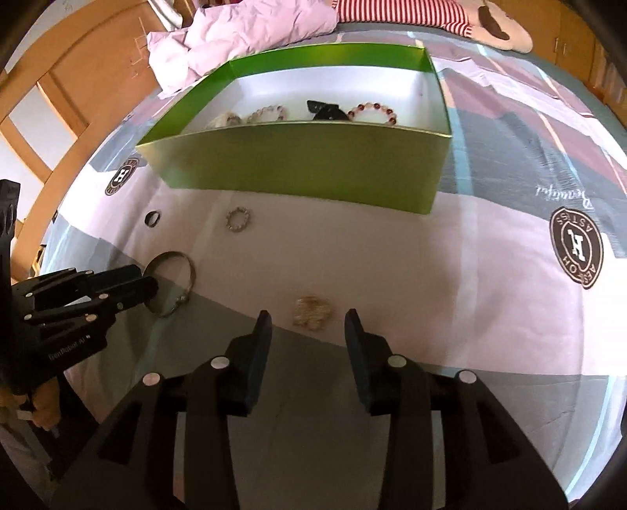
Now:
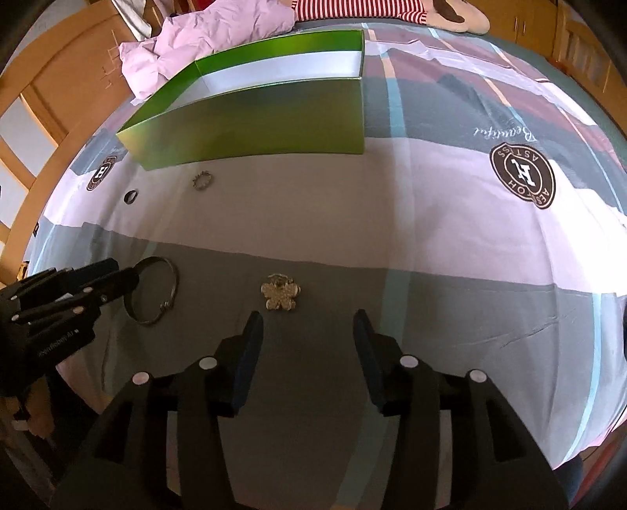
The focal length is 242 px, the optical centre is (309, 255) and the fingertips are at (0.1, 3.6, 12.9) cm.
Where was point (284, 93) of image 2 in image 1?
[346, 135]
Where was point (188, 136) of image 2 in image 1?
[221, 160]
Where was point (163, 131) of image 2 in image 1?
[191, 150]
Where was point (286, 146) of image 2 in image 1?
[341, 193]
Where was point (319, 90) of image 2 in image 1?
[393, 139]
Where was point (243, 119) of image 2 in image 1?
[294, 156]
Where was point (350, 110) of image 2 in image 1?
[426, 166]
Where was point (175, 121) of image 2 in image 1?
[205, 142]
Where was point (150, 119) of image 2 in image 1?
[176, 136]
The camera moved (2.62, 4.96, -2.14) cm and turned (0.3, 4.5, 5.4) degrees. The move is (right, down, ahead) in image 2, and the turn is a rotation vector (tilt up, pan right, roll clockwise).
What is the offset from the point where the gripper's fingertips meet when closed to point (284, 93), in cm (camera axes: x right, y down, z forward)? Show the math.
In image 1: (346, 135)
Lens distortion: too large to triangulate
Depth ≈ 14.6 cm
Right of the camera ≈ -1.8 cm
Down from the camera ≈ -11.7 cm
From the fingertips = (right, down, depth) − fingertips = (-1.8, -11.7, 14.6) − (0.1, 3.6, 12.9) = (-1.9, -15.3, 1.7) cm
Between the fingers? no
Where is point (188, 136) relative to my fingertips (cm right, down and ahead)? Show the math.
In image 1: (221, 160)
Lens distortion: too large to triangulate
Depth ≈ 19.4 cm
Right of the camera ≈ -11.9 cm
Down from the camera ≈ -11.6 cm
From the fingertips = (right, down, depth) − fingertips = (-11.9, -11.6, 19.4) − (0.1, 3.6, 12.9) = (-12.0, -15.2, 6.5) cm
Between the fingers? no
